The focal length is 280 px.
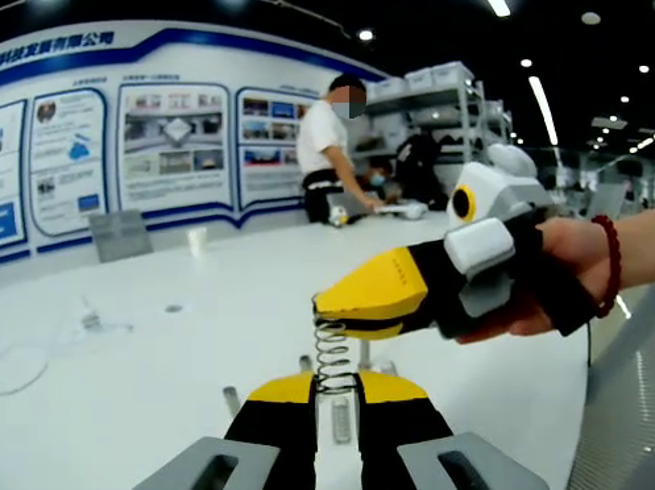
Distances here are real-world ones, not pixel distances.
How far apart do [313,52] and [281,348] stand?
3116 millimetres

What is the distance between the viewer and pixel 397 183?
2.48 m

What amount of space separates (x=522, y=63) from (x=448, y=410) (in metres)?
4.82

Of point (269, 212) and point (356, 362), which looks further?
point (269, 212)

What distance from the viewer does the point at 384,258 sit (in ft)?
0.41

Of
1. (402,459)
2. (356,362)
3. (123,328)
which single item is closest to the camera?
(402,459)

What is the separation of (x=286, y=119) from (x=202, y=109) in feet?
2.77

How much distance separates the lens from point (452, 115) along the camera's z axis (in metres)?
3.19

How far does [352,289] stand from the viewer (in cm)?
12.2

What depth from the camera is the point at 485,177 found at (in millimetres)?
166

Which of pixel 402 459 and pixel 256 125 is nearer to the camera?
pixel 402 459

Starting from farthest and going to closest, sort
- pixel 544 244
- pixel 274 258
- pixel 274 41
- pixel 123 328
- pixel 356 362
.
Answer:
pixel 274 41 → pixel 274 258 → pixel 123 328 → pixel 356 362 → pixel 544 244

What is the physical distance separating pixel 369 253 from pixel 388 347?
1.576ft

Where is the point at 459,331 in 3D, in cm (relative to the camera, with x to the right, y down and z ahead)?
(7.7, 5.0, 14.5)

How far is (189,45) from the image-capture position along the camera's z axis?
1693 mm

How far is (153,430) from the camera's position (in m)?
0.19

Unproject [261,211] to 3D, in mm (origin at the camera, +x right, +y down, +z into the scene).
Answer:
(-602, -306, 2497)

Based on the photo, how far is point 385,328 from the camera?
5.54 inches

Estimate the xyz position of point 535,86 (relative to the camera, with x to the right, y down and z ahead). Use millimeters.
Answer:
(3498, -2655, 3143)

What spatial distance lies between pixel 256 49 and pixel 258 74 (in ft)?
0.91

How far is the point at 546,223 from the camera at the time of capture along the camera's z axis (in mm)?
141

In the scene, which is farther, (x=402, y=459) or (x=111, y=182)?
(x=111, y=182)

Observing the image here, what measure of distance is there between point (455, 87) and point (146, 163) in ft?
8.31
